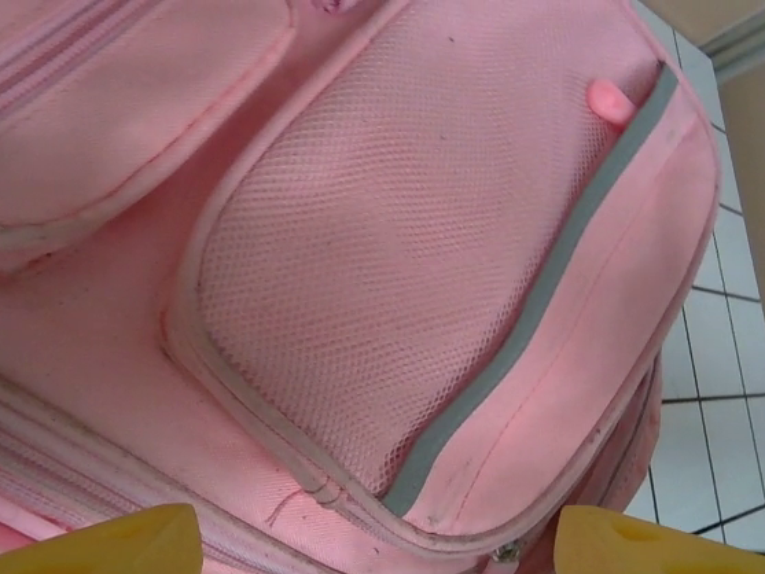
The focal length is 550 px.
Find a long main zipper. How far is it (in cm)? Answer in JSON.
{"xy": [18, 74], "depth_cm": 10.8}
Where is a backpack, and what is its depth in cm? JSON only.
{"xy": [326, 273], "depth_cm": 13.5}
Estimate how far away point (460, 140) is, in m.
0.162
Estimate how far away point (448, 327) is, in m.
0.152
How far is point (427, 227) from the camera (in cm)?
15.2
